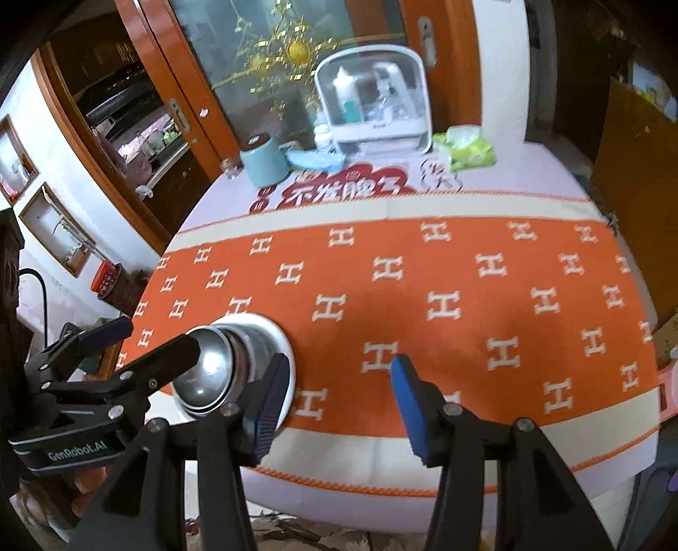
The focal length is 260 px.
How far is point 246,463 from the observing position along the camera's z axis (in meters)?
0.065

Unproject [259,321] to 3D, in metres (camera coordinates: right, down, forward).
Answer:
(-0.129, 0.047, 0.395)

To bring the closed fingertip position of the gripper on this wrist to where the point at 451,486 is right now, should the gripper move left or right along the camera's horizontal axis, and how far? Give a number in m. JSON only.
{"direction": "right", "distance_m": 0.027}

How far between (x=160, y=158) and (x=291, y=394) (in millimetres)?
1776

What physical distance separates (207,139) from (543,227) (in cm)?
105.1

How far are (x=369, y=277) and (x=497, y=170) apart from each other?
0.439 meters

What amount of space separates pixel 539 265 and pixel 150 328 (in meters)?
0.800

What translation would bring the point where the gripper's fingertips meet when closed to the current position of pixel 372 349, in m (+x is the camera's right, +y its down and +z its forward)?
(0.043, 0.042, 0.217)

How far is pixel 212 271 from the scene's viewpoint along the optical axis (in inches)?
20.53

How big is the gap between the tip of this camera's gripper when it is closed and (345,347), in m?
0.232

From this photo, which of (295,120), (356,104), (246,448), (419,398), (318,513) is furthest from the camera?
(295,120)

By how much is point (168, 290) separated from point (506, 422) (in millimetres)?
707

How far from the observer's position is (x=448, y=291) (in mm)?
364

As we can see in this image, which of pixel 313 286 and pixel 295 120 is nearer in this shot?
pixel 313 286

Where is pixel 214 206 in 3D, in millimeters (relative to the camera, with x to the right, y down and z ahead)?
(-384, -259, 692)

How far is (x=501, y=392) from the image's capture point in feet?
0.870

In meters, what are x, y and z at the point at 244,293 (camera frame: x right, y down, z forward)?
(-0.179, 0.004, 0.460)

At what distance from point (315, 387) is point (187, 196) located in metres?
1.708

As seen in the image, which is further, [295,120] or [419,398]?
[295,120]

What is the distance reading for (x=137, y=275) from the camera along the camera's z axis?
1318 mm

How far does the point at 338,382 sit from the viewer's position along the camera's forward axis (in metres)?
0.331

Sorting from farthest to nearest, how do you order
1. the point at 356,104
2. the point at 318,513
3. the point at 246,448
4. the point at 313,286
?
the point at 356,104
the point at 313,286
the point at 318,513
the point at 246,448

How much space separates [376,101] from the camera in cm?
50.6

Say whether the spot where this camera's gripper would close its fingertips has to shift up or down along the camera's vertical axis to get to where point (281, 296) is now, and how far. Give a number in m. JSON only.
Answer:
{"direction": "up", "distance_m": 0.027}

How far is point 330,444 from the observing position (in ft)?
0.939

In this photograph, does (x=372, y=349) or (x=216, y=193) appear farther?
(x=216, y=193)

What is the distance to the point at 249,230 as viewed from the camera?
0.566 metres
